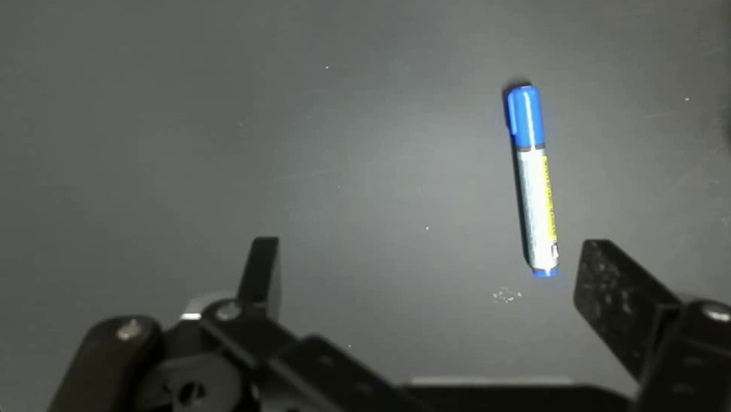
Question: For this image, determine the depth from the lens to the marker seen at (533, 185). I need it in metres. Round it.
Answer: It's 0.37 metres away.

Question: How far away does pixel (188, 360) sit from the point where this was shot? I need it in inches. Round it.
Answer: 4 inches from the camera.

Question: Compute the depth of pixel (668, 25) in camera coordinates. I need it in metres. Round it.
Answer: Estimated at 0.35 metres.

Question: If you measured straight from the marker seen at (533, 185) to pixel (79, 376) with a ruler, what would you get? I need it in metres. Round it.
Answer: approx 0.33 metres

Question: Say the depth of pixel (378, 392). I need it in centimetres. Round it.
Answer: Looks like 9 centimetres.

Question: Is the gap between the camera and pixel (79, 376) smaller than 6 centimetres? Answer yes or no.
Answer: No

